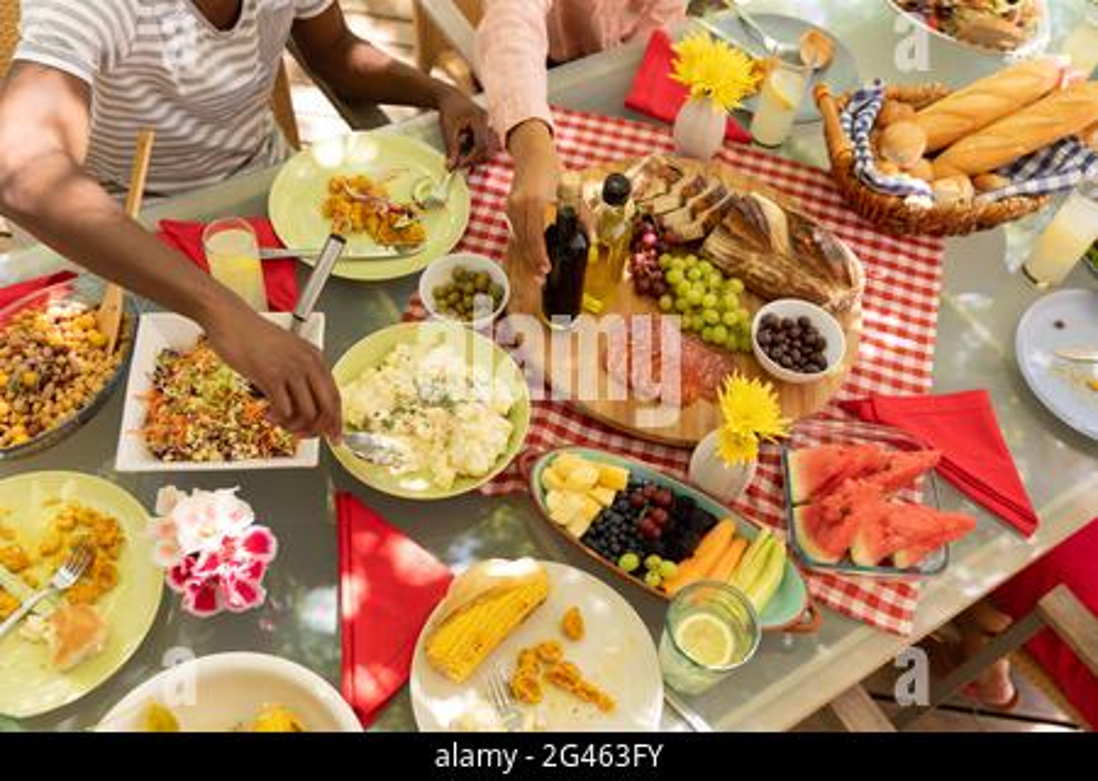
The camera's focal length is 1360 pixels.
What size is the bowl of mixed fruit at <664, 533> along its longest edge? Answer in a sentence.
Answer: The span of the bowl of mixed fruit at <664, 533> along its longest direction is 0.36 m.
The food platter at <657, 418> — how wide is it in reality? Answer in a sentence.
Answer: The breadth of the food platter at <657, 418> is about 0.41 m.
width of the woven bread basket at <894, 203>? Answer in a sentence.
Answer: Side to side, the width of the woven bread basket at <894, 203> is about 0.29 m.
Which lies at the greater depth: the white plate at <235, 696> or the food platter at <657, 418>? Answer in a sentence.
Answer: Ranking the white plate at <235, 696> and the food platter at <657, 418> by depth, the farther comes out as the food platter.
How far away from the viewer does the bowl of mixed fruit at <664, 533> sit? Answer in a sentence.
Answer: As far as I can tell, the bowl of mixed fruit at <664, 533> is 1.52 m from the camera.
